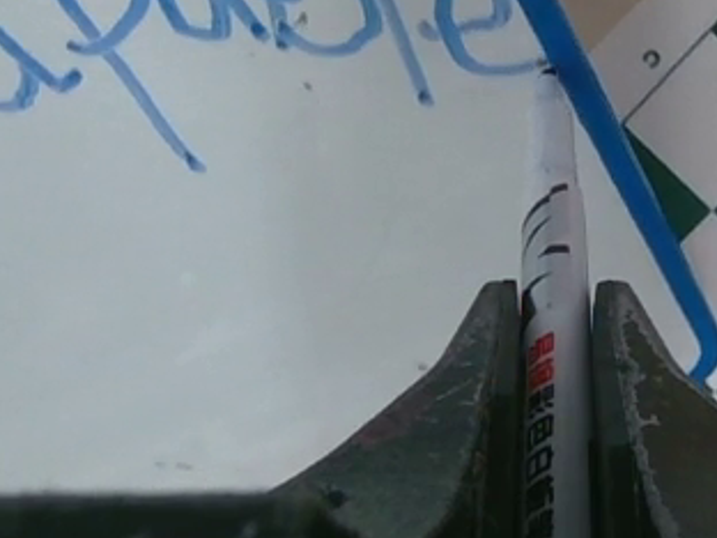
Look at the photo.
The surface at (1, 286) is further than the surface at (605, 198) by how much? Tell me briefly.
3.2 centimeters, approximately.
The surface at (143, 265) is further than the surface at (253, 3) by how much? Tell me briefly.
5.8 centimeters, approximately.
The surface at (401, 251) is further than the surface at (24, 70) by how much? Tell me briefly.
3.2 centimeters, approximately.
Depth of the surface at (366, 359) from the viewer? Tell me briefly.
Approximately 25.7 centimeters.
